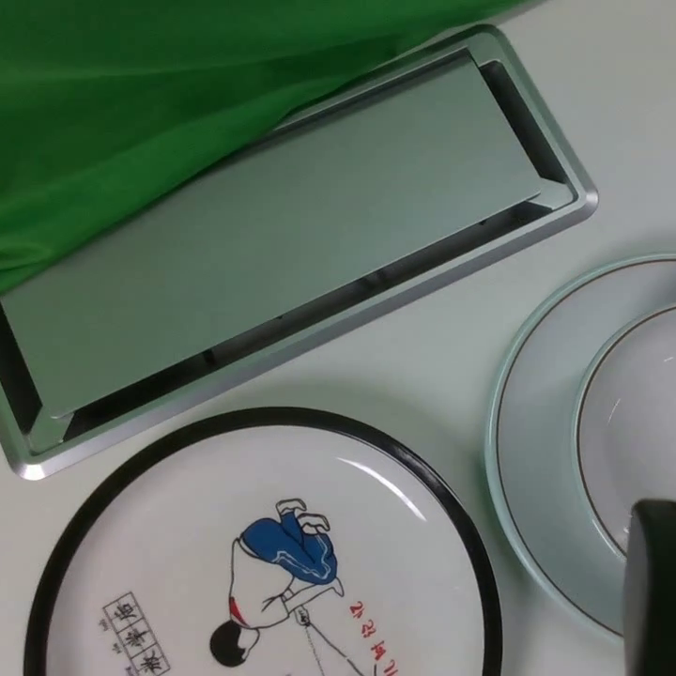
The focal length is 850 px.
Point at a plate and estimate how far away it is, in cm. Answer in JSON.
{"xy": [268, 552], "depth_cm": 36.0}
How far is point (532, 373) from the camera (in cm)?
38.0
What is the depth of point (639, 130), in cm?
43.0
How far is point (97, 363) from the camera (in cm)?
37.7
